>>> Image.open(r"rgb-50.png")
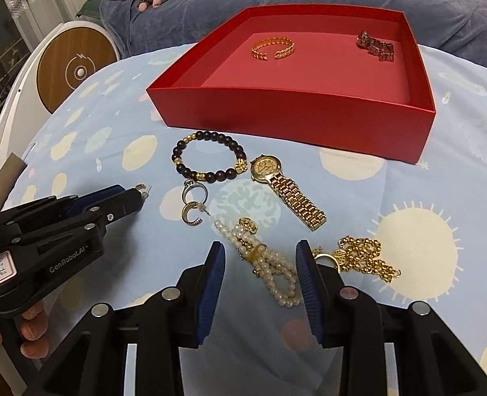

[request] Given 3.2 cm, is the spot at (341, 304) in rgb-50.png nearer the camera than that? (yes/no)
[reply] no
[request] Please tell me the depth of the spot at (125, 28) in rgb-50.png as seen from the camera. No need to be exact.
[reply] Approximately 89 cm.
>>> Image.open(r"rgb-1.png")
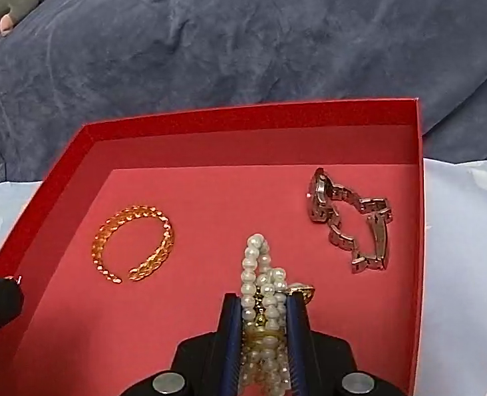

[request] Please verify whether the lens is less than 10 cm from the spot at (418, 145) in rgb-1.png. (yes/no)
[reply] no
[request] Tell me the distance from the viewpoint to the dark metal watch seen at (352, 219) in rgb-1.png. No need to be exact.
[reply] I'd say 22 cm.
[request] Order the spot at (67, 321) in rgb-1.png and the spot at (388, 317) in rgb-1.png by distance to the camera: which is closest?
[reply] The spot at (388, 317) in rgb-1.png is closer.
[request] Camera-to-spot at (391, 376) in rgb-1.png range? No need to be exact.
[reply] 16 cm, roughly.
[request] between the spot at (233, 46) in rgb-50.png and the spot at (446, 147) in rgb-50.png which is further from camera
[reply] the spot at (233, 46) in rgb-50.png
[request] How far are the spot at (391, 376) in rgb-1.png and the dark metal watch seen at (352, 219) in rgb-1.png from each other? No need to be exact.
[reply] Roughly 9 cm in a straight line.
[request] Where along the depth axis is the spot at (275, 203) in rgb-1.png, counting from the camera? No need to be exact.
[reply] The camera is 25 cm from the spot at (275, 203) in rgb-1.png.
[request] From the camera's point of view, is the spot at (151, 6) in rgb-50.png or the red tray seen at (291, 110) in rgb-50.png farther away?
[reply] The spot at (151, 6) in rgb-50.png is more distant.
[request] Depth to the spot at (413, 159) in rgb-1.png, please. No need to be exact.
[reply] That's 23 cm.
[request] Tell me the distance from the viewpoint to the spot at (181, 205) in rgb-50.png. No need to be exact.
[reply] Its depth is about 18 cm.
